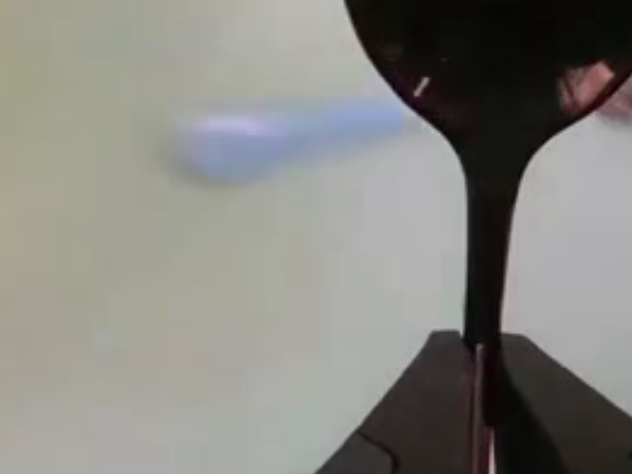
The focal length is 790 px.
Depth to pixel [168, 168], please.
217 mm
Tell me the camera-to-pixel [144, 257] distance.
222 mm
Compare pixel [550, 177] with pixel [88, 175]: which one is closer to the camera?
pixel [88, 175]
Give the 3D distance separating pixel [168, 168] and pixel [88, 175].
20 mm
